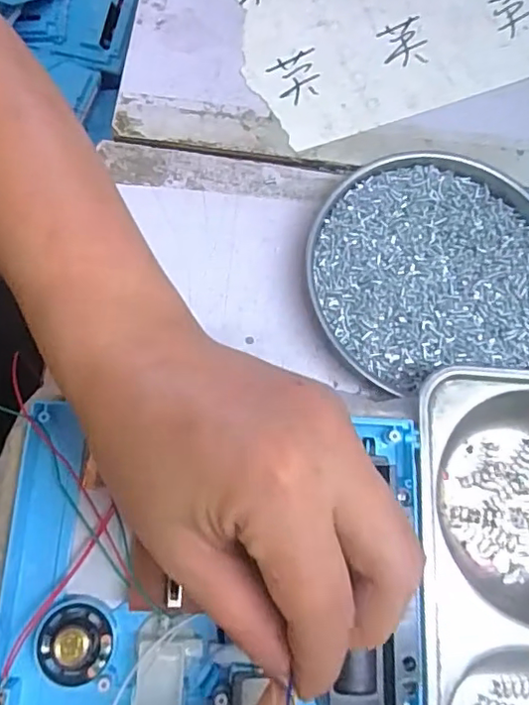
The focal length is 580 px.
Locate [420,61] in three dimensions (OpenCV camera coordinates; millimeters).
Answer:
(96, -179, 347)

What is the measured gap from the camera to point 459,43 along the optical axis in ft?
1.146

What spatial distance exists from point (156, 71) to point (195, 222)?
3.81 inches

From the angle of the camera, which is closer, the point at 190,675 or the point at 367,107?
the point at 190,675

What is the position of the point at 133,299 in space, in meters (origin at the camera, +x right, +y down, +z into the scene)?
(-0.047, -0.019, 0.208)

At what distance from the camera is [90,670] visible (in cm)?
23.2

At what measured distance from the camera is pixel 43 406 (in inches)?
9.73

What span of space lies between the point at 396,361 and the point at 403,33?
0.689 ft

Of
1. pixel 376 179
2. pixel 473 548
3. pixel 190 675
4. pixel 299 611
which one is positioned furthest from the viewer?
pixel 376 179

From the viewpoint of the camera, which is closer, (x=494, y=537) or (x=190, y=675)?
(x=190, y=675)

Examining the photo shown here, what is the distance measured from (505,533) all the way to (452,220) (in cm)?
16.5

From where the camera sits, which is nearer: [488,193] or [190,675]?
[190,675]

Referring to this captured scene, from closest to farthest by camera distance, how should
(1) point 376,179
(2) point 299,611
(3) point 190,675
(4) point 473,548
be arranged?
(2) point 299,611, (3) point 190,675, (4) point 473,548, (1) point 376,179

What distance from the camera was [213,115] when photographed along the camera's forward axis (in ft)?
1.088

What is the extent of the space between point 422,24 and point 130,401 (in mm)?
310

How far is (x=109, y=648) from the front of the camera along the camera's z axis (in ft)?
0.772

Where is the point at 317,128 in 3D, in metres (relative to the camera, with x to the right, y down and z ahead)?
(0.031, -0.131, 0.332)

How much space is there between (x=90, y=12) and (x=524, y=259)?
0.617m

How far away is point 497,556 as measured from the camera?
0.284m

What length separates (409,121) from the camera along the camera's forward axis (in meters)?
0.337

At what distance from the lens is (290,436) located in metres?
0.168

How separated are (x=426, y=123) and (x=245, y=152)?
0.109 m

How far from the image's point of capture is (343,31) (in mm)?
352
